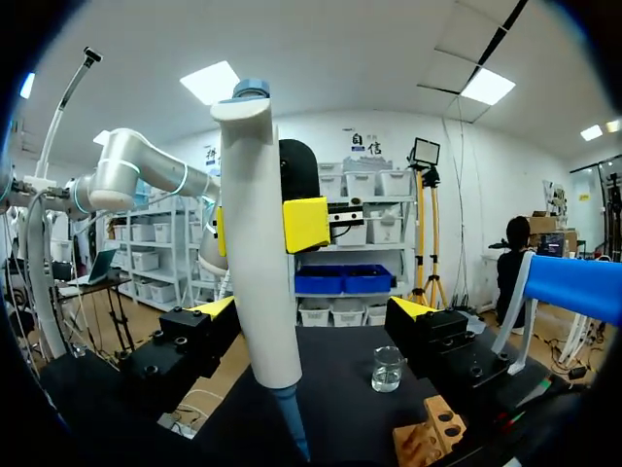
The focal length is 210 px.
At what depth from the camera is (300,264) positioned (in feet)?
7.499

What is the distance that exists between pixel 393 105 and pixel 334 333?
2.591 meters

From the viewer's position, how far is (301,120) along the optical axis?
2385 millimetres

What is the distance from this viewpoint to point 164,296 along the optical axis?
2.123m

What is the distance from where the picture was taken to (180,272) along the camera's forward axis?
2.215 metres

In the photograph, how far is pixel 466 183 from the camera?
211.6 centimetres

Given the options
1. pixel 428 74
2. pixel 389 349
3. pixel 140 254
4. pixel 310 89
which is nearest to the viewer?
pixel 389 349

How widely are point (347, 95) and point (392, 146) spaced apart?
2.673 ft

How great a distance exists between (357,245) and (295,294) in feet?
2.263

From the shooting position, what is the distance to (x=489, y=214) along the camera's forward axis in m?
2.056

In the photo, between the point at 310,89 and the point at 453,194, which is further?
the point at 453,194

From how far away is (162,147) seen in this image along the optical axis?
267.2 cm

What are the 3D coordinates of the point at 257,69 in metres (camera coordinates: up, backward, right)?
(1.543, -1.517, -0.568)

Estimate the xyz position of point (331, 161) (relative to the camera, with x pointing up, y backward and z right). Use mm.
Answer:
(776, -2325, 198)

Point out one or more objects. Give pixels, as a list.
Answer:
- pipette (260,253)
- beaker (388,370)

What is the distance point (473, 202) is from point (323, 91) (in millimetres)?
2343

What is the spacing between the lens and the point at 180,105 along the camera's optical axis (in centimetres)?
182.2

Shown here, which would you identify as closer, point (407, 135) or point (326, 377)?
point (326, 377)
